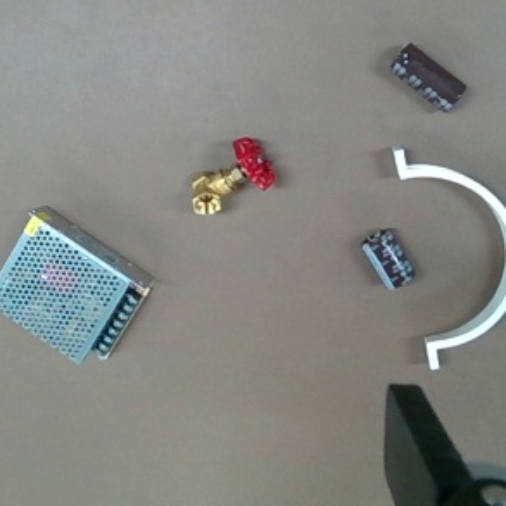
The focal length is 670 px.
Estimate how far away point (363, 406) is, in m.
0.62
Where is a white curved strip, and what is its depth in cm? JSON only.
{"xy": [491, 315], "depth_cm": 57.8}
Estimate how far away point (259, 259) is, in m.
0.62
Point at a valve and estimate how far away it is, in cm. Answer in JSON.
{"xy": [253, 168], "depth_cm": 56.9}
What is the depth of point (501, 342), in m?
0.60
